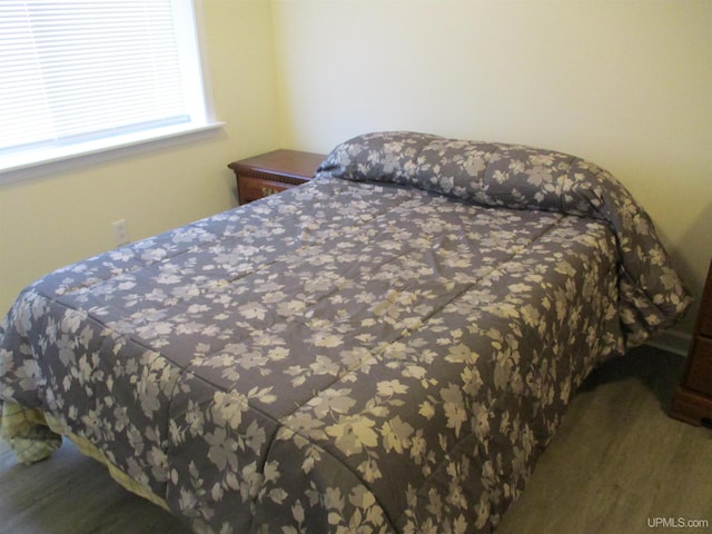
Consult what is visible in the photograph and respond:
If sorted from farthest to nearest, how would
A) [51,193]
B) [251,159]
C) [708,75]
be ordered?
[251,159]
[51,193]
[708,75]

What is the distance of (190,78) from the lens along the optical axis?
293 centimetres

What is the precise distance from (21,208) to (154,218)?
65cm

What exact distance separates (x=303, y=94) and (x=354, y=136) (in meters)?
0.42

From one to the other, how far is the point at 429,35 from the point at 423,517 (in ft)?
7.22

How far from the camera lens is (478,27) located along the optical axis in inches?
97.2

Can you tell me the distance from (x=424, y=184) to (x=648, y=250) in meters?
0.89

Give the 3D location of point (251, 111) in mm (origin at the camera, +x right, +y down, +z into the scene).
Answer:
(-599, -893, 3211)

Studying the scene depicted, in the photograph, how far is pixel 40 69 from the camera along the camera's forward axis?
2391 mm

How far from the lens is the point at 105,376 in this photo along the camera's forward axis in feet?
4.72

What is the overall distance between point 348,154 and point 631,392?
155cm

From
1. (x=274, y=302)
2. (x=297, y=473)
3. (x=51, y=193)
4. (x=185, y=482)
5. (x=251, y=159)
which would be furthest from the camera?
(x=251, y=159)

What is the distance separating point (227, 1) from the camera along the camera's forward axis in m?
2.90

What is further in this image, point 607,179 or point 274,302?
point 607,179

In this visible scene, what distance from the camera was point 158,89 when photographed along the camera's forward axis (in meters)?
2.86

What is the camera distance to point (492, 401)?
1.35 m

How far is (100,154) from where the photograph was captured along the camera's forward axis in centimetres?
258

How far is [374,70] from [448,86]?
0.43 m

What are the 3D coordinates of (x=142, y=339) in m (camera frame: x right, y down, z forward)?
(-0.53, 0.18, 1.40)

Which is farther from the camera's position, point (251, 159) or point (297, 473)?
point (251, 159)

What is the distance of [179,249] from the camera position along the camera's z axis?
1.93 meters

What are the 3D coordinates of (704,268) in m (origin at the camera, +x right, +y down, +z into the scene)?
(1.39, 0.01, 2.23)

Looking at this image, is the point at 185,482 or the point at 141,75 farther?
the point at 141,75
